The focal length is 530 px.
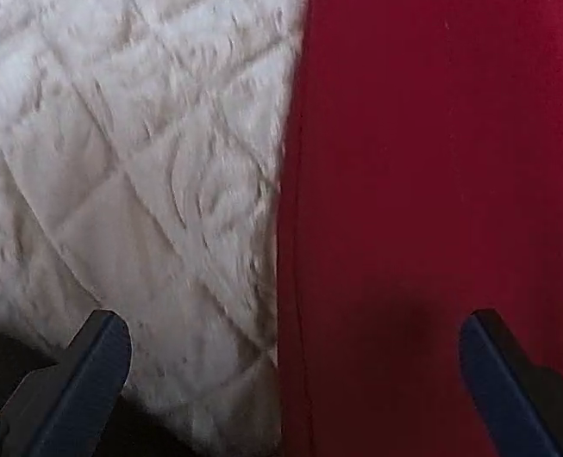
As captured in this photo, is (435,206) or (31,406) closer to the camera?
(31,406)

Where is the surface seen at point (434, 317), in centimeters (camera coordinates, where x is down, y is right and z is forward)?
(2.4, 4.0, 13.4)

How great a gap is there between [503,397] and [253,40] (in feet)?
0.42

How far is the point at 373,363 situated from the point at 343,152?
5.8 centimetres

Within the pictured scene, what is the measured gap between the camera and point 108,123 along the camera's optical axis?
15.4 centimetres

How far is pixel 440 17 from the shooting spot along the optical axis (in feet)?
0.53

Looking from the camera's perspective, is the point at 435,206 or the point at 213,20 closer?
the point at 435,206

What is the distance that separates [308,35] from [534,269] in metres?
0.10

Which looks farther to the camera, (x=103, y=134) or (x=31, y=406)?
(x=103, y=134)

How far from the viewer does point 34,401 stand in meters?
0.09

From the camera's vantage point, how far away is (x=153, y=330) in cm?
15.3

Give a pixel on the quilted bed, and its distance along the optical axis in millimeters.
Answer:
(19, 13), 168 millimeters

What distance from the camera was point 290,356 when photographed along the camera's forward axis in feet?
0.44

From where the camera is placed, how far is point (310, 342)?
0.438ft

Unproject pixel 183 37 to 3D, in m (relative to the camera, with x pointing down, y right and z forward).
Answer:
(-0.062, -0.033, 0.164)

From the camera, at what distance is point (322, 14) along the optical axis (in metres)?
0.16

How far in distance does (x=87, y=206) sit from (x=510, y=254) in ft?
0.40

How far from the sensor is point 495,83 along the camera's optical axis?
154 mm
